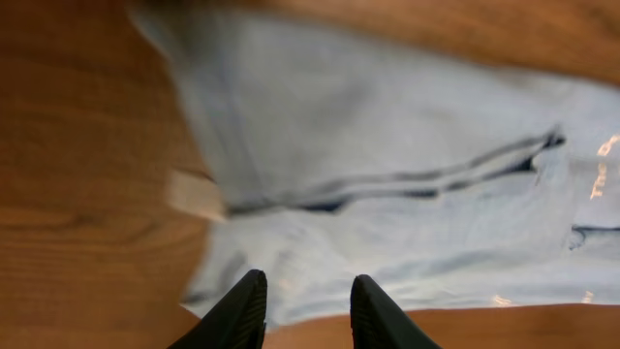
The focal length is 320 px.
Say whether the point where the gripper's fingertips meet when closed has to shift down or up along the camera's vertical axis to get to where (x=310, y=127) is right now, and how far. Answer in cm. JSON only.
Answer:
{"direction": "up", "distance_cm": 5.8}

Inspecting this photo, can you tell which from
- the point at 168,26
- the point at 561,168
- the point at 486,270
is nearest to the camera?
the point at 168,26

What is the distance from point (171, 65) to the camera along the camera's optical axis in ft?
0.441

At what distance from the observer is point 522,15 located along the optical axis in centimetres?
13.9

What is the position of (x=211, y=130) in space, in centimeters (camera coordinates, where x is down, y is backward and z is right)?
(-2.2, -15.4, -4.9)

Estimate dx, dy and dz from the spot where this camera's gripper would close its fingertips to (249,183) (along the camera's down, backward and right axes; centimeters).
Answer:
(-2.9, -8.0, -3.3)

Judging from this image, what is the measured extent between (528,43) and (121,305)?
0.968ft

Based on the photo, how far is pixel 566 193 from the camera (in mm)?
209

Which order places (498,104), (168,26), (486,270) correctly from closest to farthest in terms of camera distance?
(168,26), (498,104), (486,270)

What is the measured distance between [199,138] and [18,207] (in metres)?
0.107

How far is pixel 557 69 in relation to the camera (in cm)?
15.6

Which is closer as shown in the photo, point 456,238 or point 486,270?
point 456,238

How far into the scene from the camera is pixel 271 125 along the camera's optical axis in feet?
0.512

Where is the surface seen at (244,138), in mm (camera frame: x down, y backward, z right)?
(-19, -158, -33)

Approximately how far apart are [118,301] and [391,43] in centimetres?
24.1

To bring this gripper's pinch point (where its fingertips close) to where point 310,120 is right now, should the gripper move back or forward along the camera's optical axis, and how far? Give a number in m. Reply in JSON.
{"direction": "forward", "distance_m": 0.062}

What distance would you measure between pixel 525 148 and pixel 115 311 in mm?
295

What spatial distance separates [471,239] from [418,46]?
5.91 inches

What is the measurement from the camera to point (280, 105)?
0.151 metres

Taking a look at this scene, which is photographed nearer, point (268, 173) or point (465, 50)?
point (465, 50)

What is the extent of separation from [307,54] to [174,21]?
0.182ft

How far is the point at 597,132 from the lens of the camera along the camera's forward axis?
0.599 ft

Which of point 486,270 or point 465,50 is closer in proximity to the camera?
point 465,50

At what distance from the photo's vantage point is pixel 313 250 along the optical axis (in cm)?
21.2

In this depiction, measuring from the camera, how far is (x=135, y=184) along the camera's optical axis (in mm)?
167

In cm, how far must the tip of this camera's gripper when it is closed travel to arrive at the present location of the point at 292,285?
14.5

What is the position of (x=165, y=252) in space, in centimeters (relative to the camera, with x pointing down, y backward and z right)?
(4.9, -19.8, -9.2)
